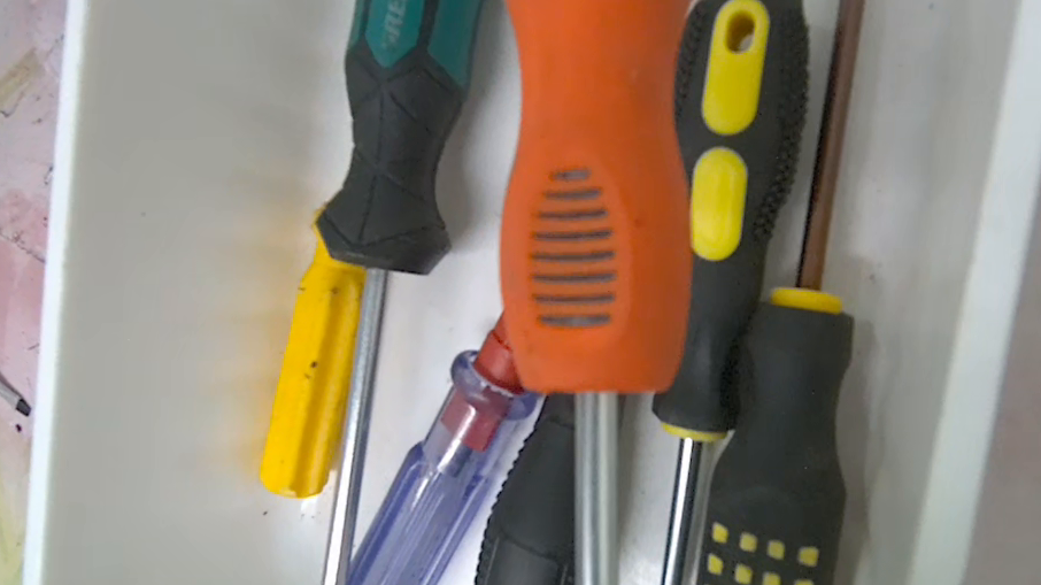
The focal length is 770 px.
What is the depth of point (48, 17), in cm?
24.6
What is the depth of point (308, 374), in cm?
18.8
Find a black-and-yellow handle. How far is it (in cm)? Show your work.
Position in the image: (765, 571)
Endpoints: (700, 546), (836, 566)
Apparent size = √((836 − 700)² + (566 − 546)²) = 137 px
Real size ≈ 2.5 cm
Depth = focal length × real size ÷ apparent size = 770 × 2.5 ÷ 137 = 14.1 cm
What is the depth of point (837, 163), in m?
0.151
